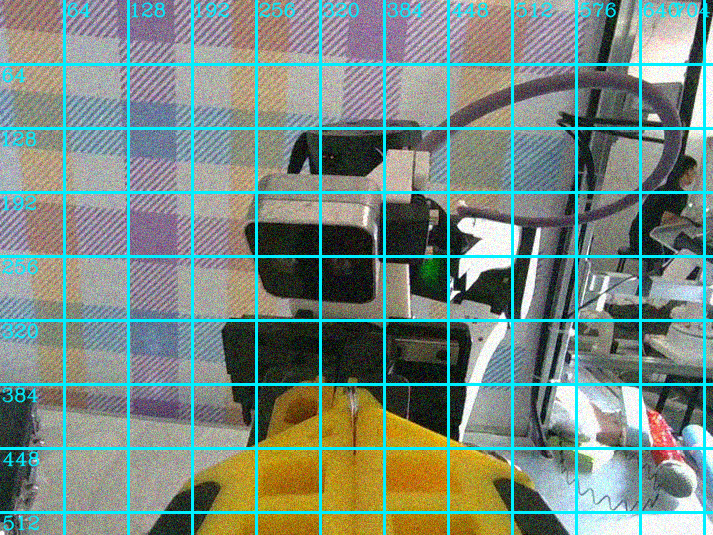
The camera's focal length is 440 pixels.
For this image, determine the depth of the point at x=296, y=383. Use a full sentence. From the lens, the point at x=296, y=383 is about 15.4 centimeters away.
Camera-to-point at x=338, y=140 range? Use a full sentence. From the viewpoint of this photo, the point at x=338, y=140 is 21.7 centimeters away.
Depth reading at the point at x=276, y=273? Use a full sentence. The point at x=276, y=273 is at a depth of 15.1 centimeters.
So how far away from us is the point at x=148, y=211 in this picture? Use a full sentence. The depth of the point at x=148, y=211 is 73.3 centimeters.
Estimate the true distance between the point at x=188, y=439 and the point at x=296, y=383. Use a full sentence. A string stretched from the point at x=188, y=439 to the point at x=296, y=383 would measure 62.8 centimeters.
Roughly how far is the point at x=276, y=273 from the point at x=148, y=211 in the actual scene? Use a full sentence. The point at x=148, y=211 lies at a distance from the point at x=276, y=273 of about 66.9 centimeters.
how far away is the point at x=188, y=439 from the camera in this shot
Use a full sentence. The distance from the camera to the point at x=188, y=439 is 68.9 centimeters.
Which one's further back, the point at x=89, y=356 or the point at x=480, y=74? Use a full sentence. Of the point at x=89, y=356 and the point at x=480, y=74, the camera is farther from the point at x=89, y=356.
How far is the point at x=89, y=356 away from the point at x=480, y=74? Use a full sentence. The actual distance between the point at x=89, y=356 and the point at x=480, y=74 is close to 83.0 centimeters.
